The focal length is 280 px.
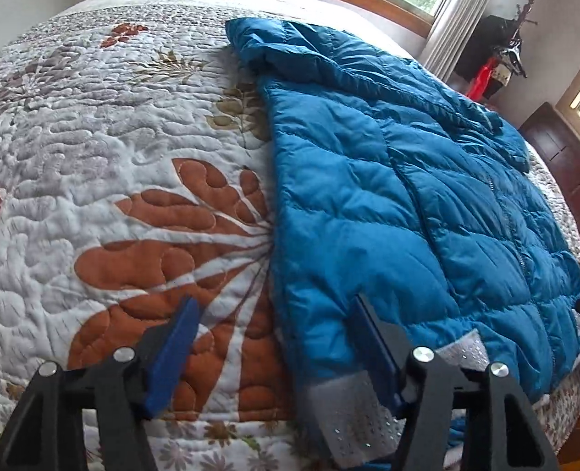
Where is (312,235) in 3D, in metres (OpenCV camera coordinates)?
(0.011, 0.000, 0.140)

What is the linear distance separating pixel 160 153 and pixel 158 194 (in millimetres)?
36

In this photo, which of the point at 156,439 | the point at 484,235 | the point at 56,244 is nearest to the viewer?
the point at 156,439

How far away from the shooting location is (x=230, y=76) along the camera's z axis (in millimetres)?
249

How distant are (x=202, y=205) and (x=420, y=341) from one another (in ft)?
0.45

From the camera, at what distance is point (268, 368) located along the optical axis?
0.12 meters

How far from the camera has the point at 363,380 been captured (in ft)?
0.33

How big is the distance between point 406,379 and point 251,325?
0.07 meters

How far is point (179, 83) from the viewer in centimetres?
21.9

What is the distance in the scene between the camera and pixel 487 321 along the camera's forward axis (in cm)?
13.4

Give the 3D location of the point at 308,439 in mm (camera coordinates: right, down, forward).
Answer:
(10, 90, 101)

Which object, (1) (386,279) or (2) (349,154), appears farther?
(2) (349,154)

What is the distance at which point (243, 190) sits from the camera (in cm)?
16.9

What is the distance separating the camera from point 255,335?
0.400ft

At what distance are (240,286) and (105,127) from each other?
156mm

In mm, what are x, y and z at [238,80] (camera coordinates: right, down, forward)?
(-50, -155, 248)

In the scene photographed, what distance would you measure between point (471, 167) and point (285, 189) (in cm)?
20.2

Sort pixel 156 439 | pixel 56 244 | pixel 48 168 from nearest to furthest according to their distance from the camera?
pixel 156 439, pixel 56 244, pixel 48 168

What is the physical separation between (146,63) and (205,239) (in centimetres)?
23.3

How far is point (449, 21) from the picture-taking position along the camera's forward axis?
1375 mm

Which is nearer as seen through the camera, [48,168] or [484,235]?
[48,168]

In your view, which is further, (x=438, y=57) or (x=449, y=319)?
(x=438, y=57)

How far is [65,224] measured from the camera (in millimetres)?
119
